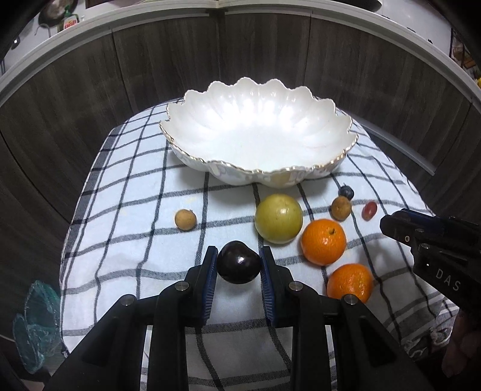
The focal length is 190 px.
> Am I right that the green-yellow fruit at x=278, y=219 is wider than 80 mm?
no
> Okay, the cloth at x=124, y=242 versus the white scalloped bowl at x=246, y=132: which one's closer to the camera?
the cloth
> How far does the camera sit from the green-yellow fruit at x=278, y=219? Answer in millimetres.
160 mm
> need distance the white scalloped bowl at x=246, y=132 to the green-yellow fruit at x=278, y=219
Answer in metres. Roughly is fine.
0.20 m
